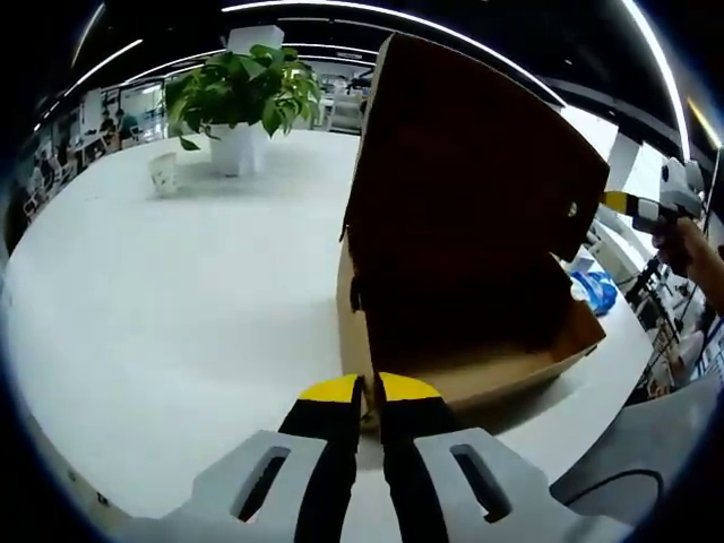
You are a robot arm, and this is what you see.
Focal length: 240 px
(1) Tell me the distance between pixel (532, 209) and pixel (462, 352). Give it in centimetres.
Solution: 16.9 cm
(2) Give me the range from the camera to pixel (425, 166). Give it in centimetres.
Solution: 18.3 cm
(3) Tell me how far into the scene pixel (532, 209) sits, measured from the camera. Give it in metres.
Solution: 0.208 m
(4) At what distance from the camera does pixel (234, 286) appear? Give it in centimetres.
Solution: 24.1 cm
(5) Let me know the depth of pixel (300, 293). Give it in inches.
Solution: 10.1 in
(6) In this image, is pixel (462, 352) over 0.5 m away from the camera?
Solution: nope
